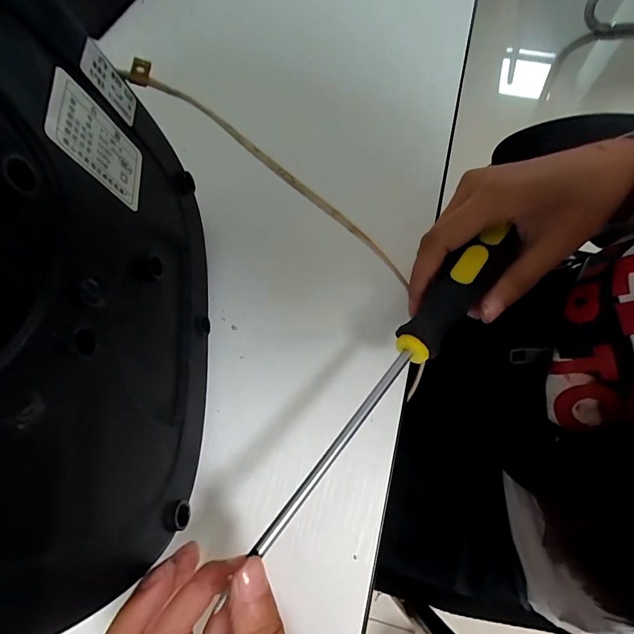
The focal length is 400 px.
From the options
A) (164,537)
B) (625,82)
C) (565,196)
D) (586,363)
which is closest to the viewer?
(164,537)

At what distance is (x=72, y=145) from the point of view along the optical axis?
5.99 inches

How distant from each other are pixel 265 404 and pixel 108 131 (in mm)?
159

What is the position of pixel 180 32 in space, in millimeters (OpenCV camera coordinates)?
(-122, -253, 351)

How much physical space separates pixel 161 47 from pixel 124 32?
0.104ft

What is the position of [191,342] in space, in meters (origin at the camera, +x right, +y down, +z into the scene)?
(-0.070, 0.014, 0.221)

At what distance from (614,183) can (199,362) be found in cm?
24.6

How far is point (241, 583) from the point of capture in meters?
0.15

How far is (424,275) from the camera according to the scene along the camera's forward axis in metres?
0.21

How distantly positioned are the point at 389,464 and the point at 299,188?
16.3cm

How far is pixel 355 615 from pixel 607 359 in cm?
20.2

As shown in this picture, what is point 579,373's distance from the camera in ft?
0.82

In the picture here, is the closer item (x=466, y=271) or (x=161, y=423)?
(x=161, y=423)

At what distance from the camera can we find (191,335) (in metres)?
0.22

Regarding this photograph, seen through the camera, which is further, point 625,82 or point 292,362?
point 625,82

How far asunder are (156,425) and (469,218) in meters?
0.18

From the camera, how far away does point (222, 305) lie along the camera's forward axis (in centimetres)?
25.1

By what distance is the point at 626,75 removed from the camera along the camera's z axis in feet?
4.03

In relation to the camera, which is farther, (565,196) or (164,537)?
(565,196)

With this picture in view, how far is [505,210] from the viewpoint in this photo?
0.20m

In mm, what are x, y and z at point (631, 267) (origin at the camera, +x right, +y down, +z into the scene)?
(171, -27, 216)

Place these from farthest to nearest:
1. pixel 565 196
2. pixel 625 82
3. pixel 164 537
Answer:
1. pixel 625 82
2. pixel 565 196
3. pixel 164 537

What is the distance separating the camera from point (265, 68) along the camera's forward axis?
0.33 m
